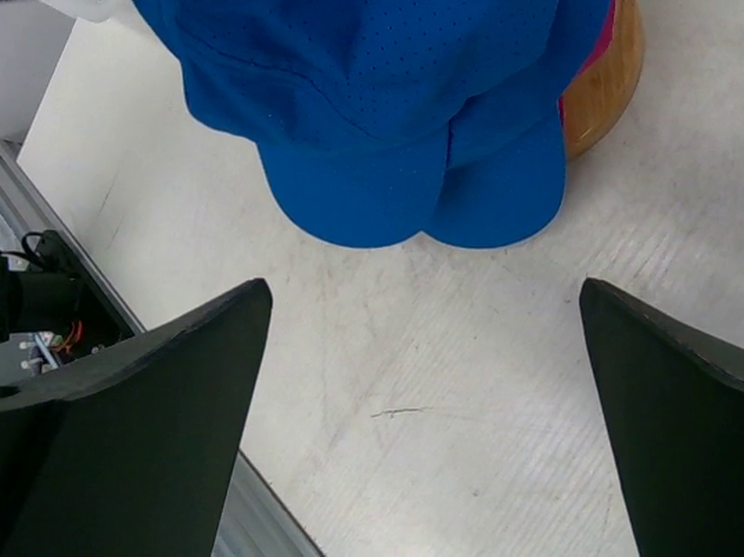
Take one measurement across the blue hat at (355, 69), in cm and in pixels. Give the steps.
True size ≈ 13.9 cm
Edges: (183, 69), (577, 69)
Apparent size = 577 - 183 = 394 px
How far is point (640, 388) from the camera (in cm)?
10.9
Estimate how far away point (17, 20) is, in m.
0.659
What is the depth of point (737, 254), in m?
0.291
